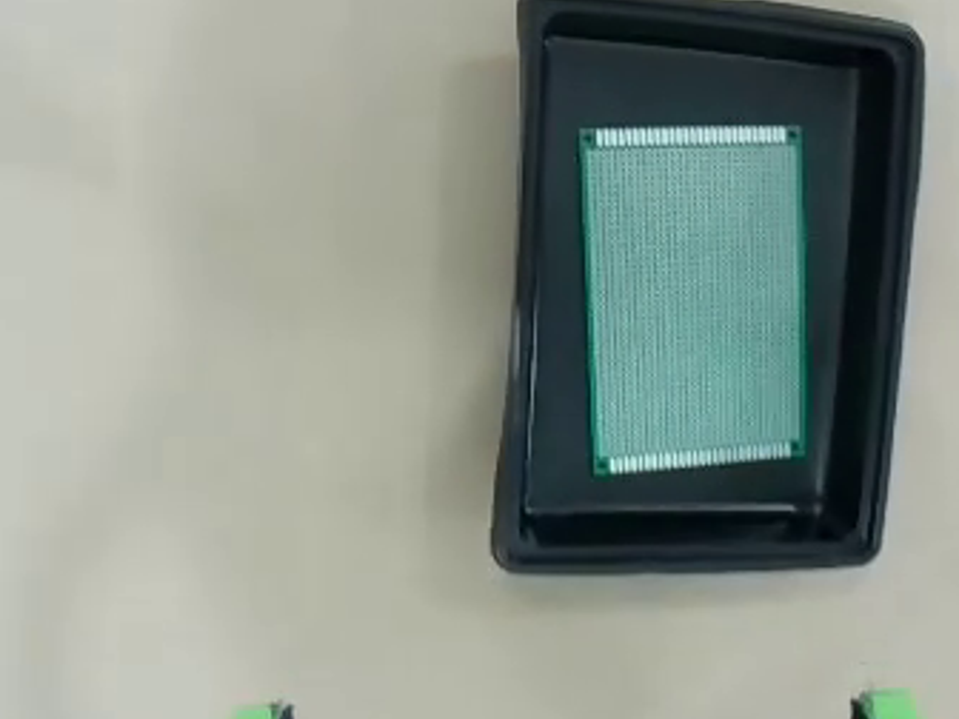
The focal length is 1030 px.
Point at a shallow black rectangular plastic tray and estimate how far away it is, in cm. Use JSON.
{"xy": [615, 55], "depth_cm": 33.6}
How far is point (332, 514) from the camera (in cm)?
35.2
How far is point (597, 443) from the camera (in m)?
0.362
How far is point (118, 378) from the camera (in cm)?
33.0
